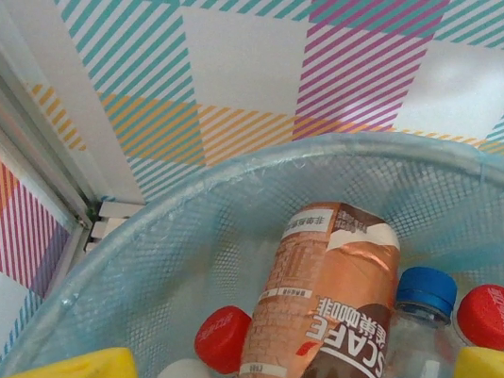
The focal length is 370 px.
**Question:** If a person has spotted the red cap at <223, 332>, is looking leftward in the picture the right advice for finding the blue cap at <428, 287>? Return JSON.
**Answer:** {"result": "no"}

**Question:** If someone looked at this image through the back of the sheet, on which side of the blue cap at <428, 287> would they see the red cap at <223, 332>, left or right? Return JSON.
**Answer:** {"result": "right"}

